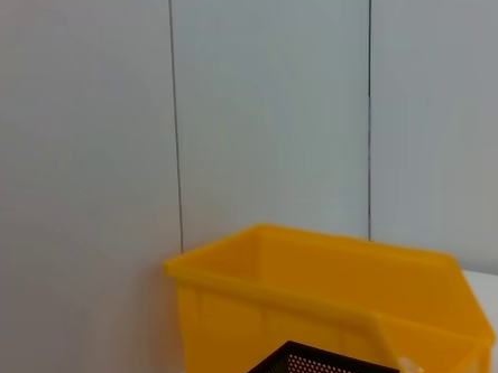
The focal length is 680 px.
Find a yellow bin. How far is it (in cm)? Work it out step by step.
Pixel: (395, 307)
Edge pixels: (179, 311), (494, 334)
Span in the image = √((494 - 179)² + (334 - 311)²) = 316 px
True span ≈ 24.2 cm
Depth = focal length × true span / span in the image = 680 × 24.2 / 316 = 52.1 cm
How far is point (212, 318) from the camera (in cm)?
54.0
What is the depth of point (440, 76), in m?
0.848
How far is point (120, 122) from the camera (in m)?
0.541
